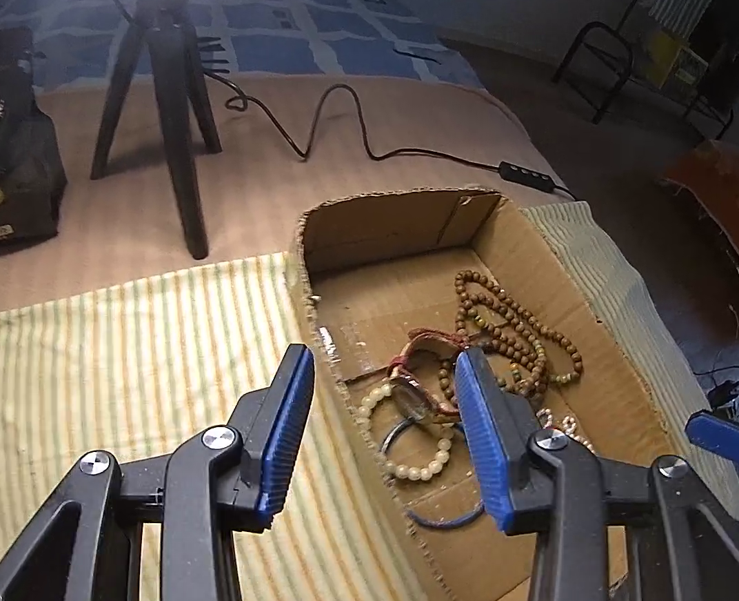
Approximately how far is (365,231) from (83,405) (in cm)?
20.8

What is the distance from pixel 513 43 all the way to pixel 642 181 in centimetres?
85.6

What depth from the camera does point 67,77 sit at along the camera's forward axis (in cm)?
34.9

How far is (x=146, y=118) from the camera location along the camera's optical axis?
339mm

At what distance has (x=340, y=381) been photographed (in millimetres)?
188

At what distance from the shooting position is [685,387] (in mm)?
336

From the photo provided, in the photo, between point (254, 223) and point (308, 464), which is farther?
point (254, 223)

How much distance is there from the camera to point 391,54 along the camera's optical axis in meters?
0.570

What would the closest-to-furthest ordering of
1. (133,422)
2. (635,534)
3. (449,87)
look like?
1. (635,534)
2. (133,422)
3. (449,87)

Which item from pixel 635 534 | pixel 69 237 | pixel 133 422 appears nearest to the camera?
pixel 635 534

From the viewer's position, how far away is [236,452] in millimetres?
78

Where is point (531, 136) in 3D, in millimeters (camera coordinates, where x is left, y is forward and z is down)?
(-533, 1250, -527)

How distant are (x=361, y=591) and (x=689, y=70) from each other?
2426 mm

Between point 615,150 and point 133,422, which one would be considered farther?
point 615,150

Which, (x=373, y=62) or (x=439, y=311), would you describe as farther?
(x=373, y=62)

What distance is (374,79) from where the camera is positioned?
482mm

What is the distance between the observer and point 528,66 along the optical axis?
1.635 meters

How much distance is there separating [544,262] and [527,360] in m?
0.070

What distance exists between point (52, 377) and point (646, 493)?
0.274 metres

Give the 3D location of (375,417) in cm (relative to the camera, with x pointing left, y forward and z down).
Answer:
(-0.3, 24.5, 6.9)

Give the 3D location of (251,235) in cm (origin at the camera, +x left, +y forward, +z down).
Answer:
(8.7, 30.2, -4.6)

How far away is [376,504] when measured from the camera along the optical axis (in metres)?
0.216

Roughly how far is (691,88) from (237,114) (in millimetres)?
2405
